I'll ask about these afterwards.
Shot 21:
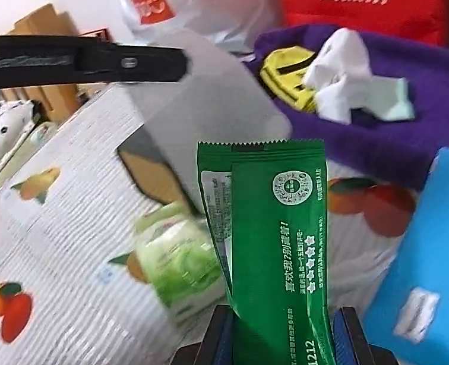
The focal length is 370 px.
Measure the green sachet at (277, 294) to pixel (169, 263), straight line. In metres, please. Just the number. 0.144
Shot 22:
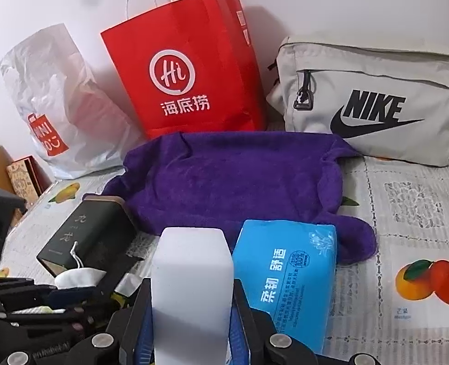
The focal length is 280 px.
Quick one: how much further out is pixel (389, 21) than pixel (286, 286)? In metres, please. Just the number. 0.219
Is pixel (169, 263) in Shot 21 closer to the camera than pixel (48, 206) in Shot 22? yes
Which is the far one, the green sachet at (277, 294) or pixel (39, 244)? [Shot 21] pixel (39, 244)
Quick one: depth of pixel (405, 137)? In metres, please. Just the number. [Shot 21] 0.309
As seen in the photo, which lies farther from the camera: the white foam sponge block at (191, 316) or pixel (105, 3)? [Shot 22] pixel (105, 3)
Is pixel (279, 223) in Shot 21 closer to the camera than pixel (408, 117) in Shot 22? yes
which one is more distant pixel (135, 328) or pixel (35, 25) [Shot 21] pixel (35, 25)
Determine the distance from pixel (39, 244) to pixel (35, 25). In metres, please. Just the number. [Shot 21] 0.781
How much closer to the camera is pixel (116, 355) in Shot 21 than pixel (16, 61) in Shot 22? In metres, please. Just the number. 0.147
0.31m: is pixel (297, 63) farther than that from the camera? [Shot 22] yes
